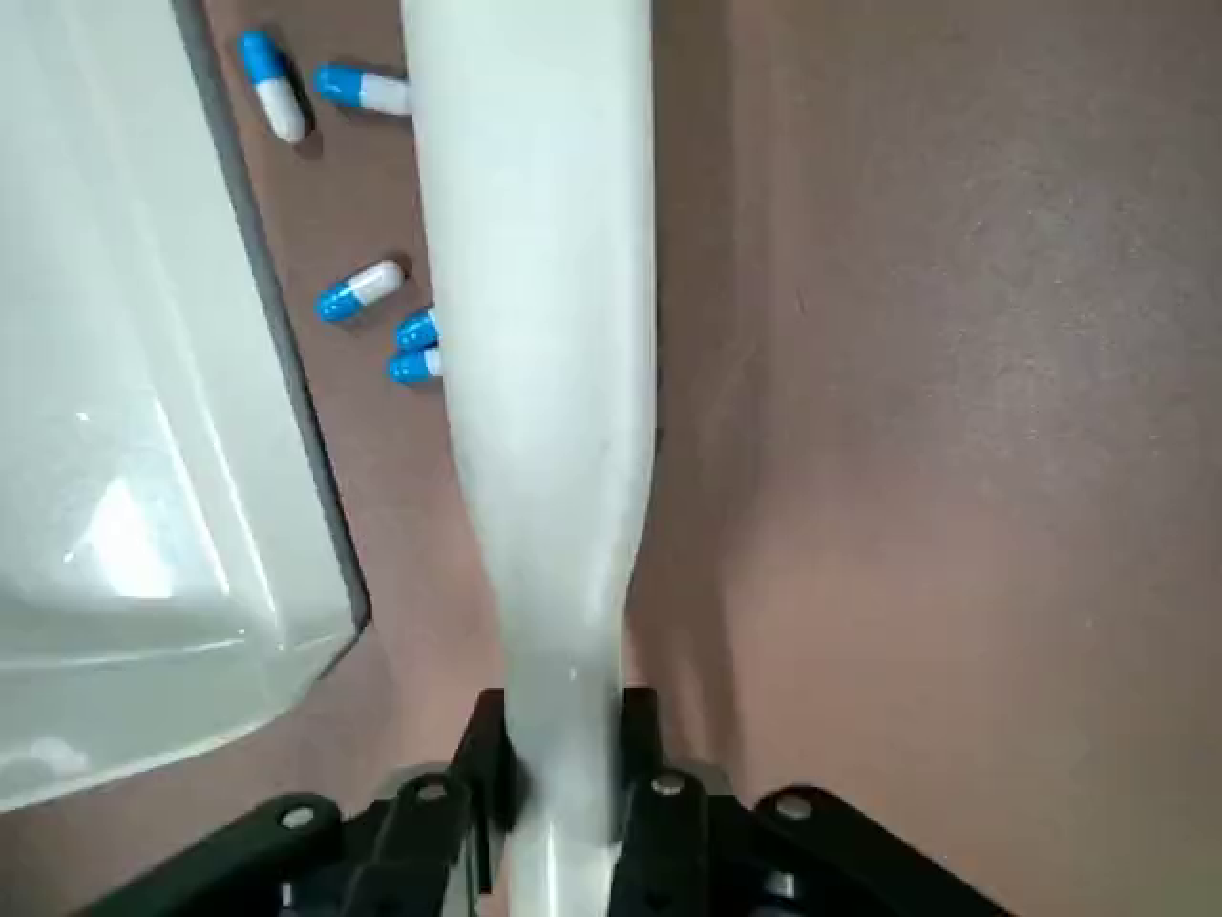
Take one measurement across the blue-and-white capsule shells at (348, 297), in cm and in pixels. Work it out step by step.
Physical size: about 2.1 cm
Endpoints: (319, 312), (401, 271)
Size in pixels = sqrt((401 - 319)^2 + (312 - 271)^2) = 92 px
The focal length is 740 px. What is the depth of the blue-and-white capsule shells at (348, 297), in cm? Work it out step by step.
Distance from the camera = focal length * physical size / size in pixels = 740 * 2.1 / 92 = 16.9 cm
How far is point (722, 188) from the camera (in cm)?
17.1
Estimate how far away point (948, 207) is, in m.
0.18
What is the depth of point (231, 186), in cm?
15.7
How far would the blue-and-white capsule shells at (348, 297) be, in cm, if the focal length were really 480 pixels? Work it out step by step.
Distance from the camera = focal length * physical size / size in pixels = 480 * 2.1 / 92 = 11.0 cm
